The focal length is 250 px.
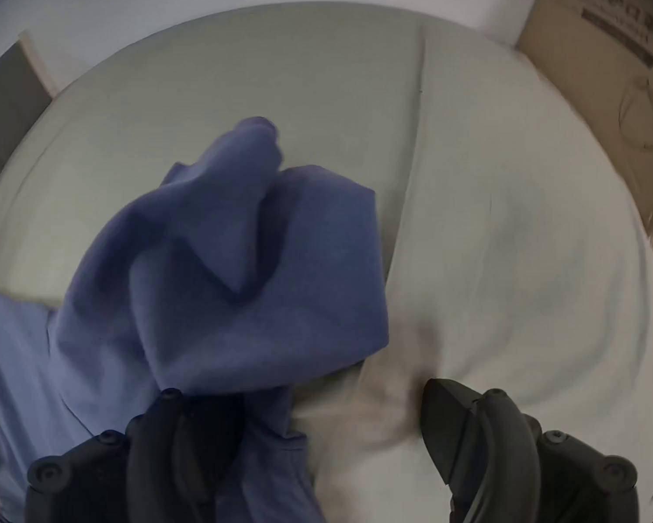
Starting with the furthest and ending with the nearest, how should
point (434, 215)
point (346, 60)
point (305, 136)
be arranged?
point (346, 60) > point (305, 136) > point (434, 215)

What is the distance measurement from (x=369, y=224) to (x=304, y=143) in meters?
0.073

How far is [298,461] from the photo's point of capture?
0.255ft

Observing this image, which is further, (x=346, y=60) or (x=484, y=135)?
(x=346, y=60)

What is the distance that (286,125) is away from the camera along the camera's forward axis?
14.2 cm

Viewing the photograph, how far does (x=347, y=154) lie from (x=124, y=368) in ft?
0.515

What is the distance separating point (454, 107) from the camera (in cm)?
15.8

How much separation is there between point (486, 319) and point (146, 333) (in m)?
0.143

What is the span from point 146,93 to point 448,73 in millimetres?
317

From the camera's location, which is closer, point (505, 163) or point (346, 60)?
point (505, 163)

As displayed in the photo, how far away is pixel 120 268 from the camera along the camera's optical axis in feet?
0.269

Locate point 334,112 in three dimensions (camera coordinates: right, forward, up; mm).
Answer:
(5, 147, 99)

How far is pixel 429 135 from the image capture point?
5.52 inches

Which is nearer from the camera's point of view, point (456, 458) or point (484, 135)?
point (456, 458)

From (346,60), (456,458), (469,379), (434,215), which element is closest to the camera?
(456,458)

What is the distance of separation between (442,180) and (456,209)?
2.0 centimetres

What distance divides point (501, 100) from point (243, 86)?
0.242 meters

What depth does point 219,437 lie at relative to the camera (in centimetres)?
7.2

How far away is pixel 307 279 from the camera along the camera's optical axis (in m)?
0.090

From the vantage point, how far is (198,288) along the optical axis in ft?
0.285

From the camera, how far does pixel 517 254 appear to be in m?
0.108

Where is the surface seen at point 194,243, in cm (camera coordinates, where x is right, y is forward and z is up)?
(-5.0, 8.7, 0.7)

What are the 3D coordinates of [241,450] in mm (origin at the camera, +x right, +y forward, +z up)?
(-36, 80, -78)
